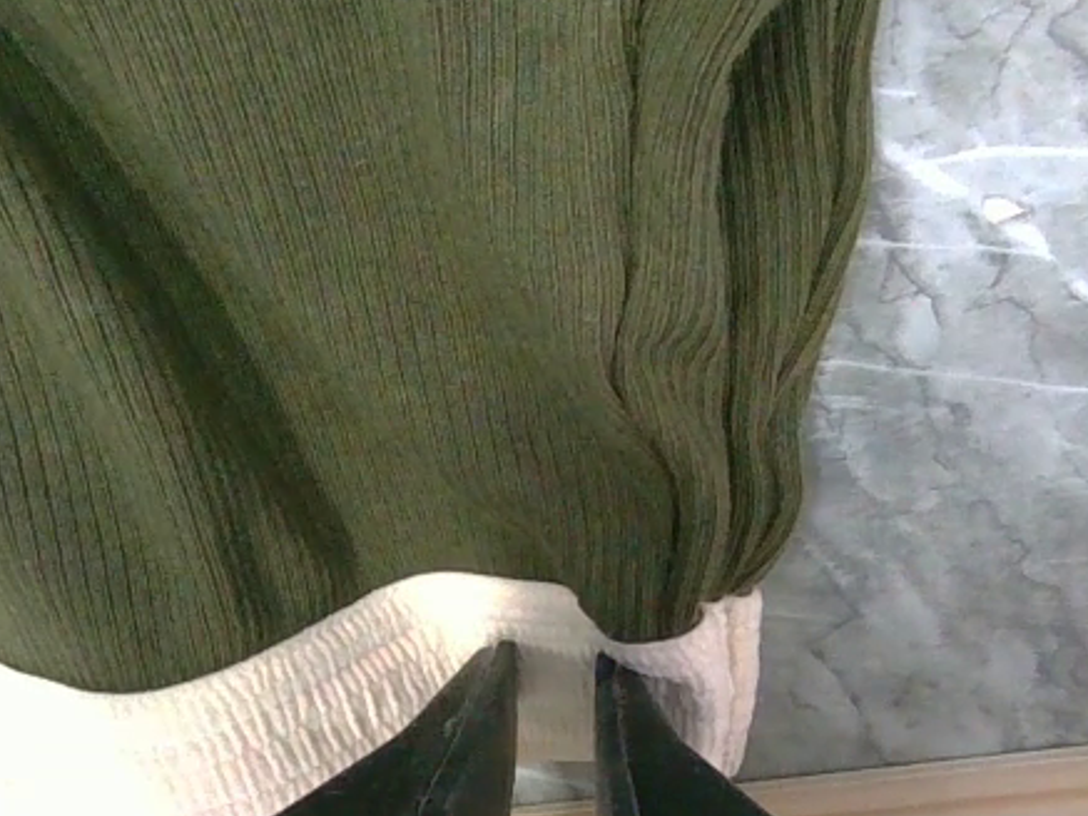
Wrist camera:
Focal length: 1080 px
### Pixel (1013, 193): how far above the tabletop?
about 0 mm

